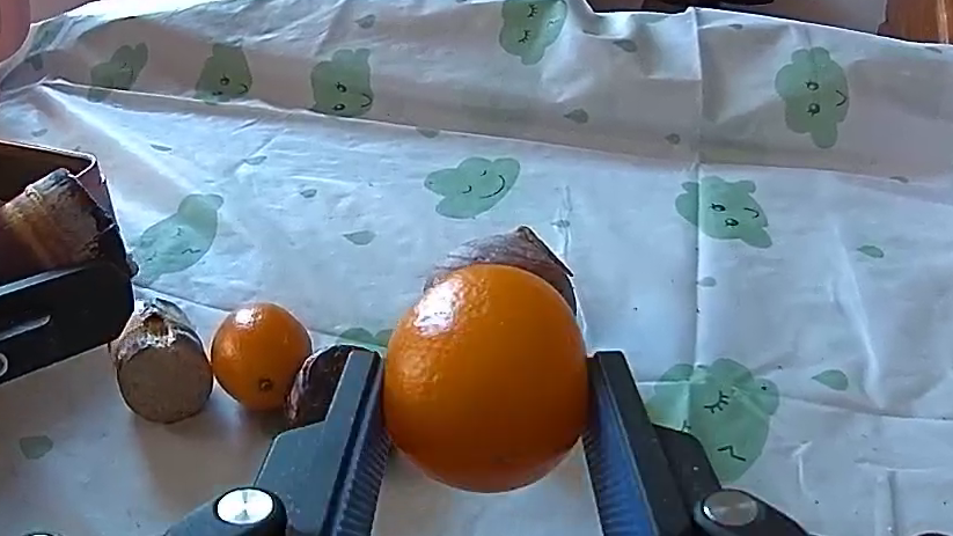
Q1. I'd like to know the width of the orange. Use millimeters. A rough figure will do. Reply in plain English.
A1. The width of the orange is 32 millimeters.

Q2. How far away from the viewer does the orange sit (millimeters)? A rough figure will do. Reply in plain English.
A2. The scene depth at the orange is 103 millimeters.

